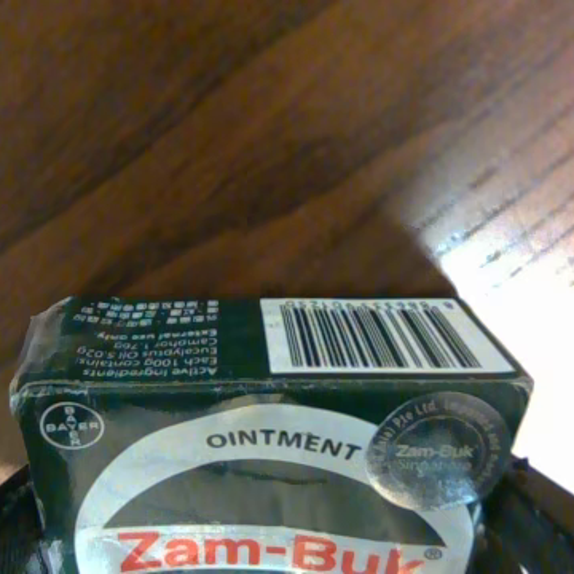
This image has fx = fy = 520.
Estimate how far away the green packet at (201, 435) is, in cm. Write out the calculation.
True span ~ 6.2 cm
Endpoints: (22, 435), (512, 437)
Span in pixels = sqrt((512 - 22)**2 + (437 - 435)**2) = 490 px
Distance = focal length * true span / span in pixels = 520 * 6.2 / 490 = 6.6 cm
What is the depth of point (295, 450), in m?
0.07
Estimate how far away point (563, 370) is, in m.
0.09
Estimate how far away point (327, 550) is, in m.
0.07
